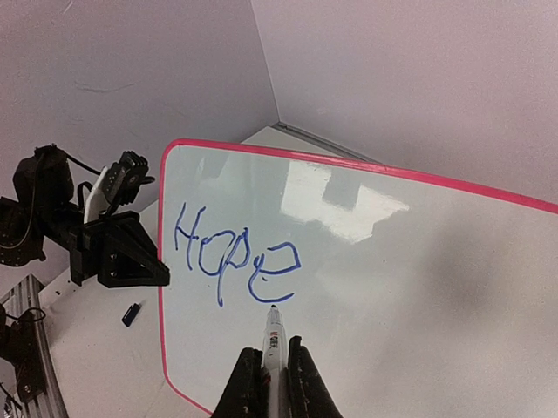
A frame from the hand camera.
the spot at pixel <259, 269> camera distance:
22.6 cm.
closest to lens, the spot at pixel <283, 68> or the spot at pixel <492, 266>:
The spot at pixel <492, 266>.
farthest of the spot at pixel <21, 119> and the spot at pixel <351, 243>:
The spot at pixel <21, 119>.
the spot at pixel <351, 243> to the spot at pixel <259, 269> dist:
7.6 cm.
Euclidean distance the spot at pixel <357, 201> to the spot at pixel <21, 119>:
57.7 cm.
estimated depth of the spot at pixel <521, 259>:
13.3 cm.
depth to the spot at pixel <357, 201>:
18.2 cm.
